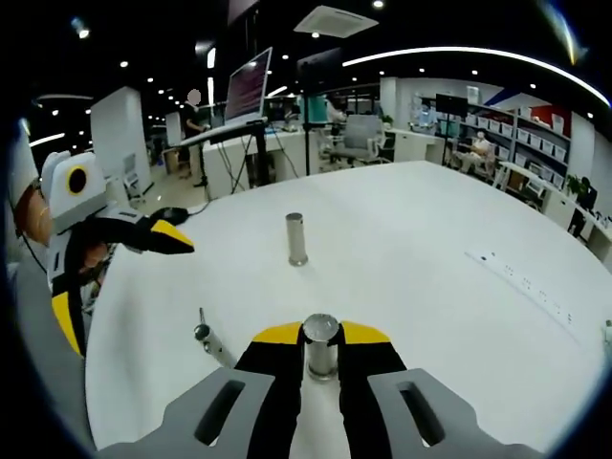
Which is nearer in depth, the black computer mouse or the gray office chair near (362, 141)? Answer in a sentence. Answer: In the depth comparison of the black computer mouse and the gray office chair near (362, 141), the closer one is the black computer mouse.
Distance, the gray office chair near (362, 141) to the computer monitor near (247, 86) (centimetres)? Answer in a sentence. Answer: From the gray office chair near (362, 141) to the computer monitor near (247, 86) it is 218.2 centimeters.
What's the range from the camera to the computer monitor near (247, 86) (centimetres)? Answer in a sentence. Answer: The computer monitor near (247, 86) has a depth from the camera of 51.7 centimeters.
